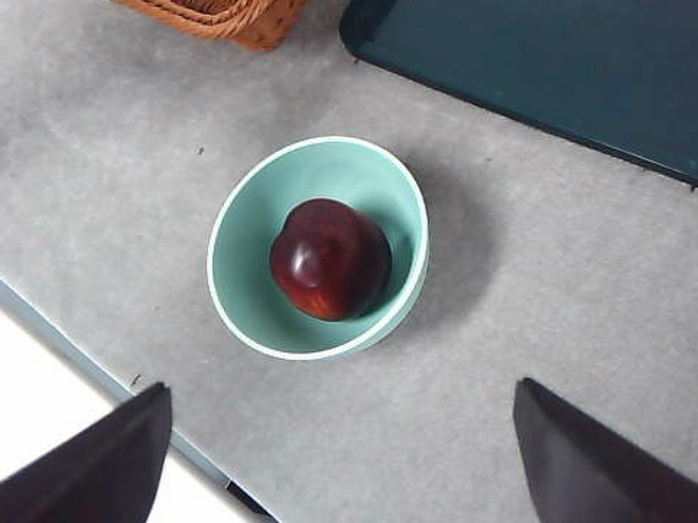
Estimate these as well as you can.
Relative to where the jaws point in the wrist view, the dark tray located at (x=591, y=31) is 0.051 metres up.
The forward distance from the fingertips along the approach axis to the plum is 0.192 metres.
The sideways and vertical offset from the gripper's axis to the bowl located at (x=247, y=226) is 0.055 metres to the left and 0.053 metres down.
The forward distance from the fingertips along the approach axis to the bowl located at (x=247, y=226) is 0.249 metres.
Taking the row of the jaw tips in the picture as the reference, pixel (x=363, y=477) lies below it.
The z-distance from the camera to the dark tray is 0.370 metres.
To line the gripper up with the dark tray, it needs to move 0.141 metres to the right.
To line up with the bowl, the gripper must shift left.
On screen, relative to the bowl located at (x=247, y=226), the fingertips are lower.
